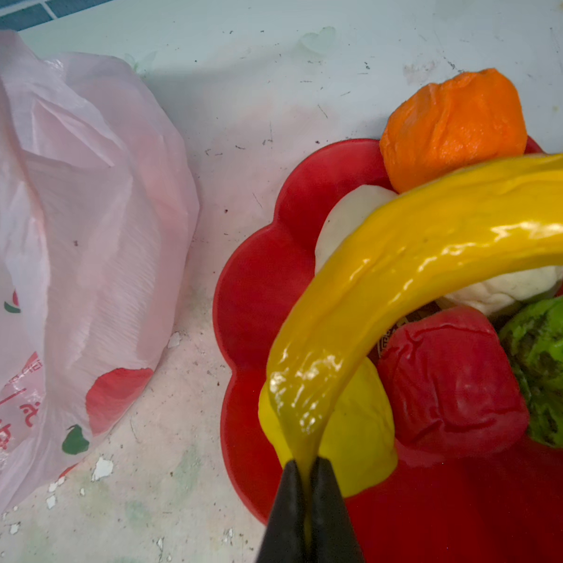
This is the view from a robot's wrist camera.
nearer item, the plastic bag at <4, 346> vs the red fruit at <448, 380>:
red fruit
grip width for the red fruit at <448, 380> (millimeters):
55
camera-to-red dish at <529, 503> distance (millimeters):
162
